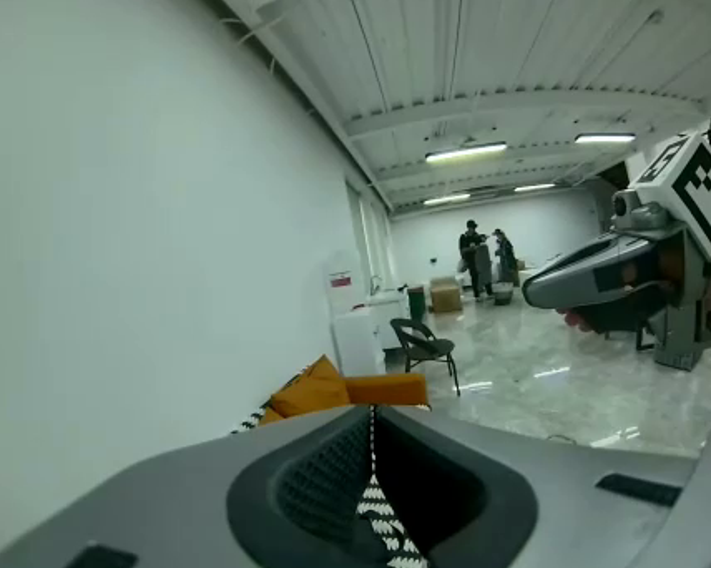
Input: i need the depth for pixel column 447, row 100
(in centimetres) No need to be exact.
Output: 242
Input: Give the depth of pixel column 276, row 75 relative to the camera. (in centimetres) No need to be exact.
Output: 164
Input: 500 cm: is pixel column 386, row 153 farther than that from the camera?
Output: No.
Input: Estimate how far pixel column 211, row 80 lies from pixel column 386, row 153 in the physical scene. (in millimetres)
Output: 3198
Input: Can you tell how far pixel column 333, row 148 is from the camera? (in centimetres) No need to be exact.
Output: 283
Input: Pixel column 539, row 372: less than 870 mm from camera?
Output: No.
